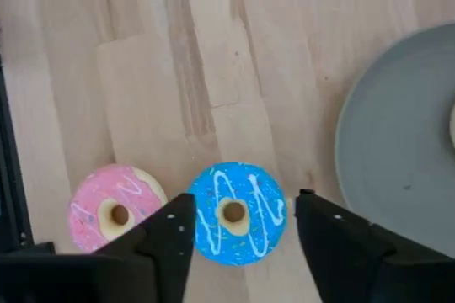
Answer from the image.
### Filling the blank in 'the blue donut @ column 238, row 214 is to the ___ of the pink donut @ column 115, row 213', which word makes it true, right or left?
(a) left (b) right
(b) right

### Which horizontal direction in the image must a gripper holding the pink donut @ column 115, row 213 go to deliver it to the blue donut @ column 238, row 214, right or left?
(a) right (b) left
(a) right

